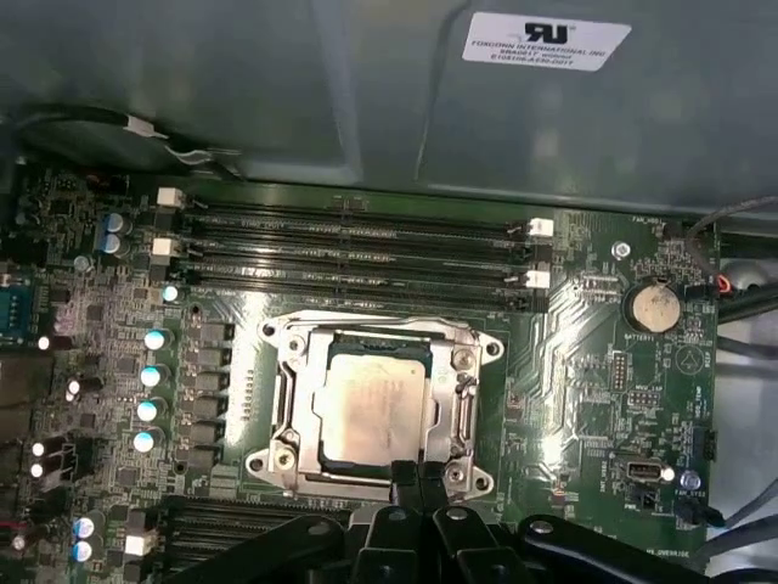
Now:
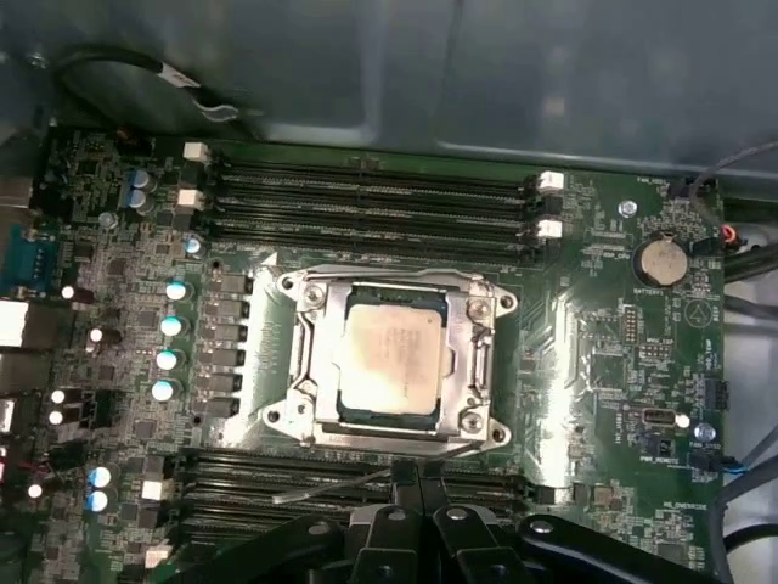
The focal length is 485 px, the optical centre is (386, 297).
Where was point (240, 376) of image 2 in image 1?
[222, 424]
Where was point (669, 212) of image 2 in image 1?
[664, 253]
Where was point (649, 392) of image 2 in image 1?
[636, 440]
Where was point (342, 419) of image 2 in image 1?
[324, 469]
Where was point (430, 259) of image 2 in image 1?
[415, 304]
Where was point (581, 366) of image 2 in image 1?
[568, 414]
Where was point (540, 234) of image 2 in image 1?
[528, 284]
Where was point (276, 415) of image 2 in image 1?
[259, 463]
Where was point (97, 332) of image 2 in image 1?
[76, 384]
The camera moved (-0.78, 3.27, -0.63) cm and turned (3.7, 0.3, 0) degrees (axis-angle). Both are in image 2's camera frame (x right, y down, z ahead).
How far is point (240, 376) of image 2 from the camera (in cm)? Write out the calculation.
Same point in image 1: (222, 424)
Lens distortion: small
Corrected for the turn = (222, 424) rotated by (-3.7, -0.3, 0) degrees = (216, 458)
Shift in y = 458 - 376 = 82 px
Pixels from centre = 458 - 297 = 161 px
Depth = (focal length * move down - pixels from centre * move ahead) / shift = (485 * 3.27 - 161 * (-0.63)) / 82 = (1585.95 - (-101.43)) / 82 = 1687.38 / 82 = 20.6 cm
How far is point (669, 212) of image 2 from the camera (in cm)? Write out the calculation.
Same point in image 1: (664, 253)
Lens distortion: small
Corrected for the turn = (664, 253) rotated by (-3.7, -0.3, 0) degrees = (660, 285)
Shift in y = 285 - 212 = 73 px
Pixels from centre = 285 - 297 = -12 px
Depth = (focal length * move down - pixels from centre * move ahead) / shift = (485 * 3.27 - (-12) * (-0.63)) / 73 = (1585.95 - 7.56) / 73 = 1578.39 / 73 = 21.6 cm
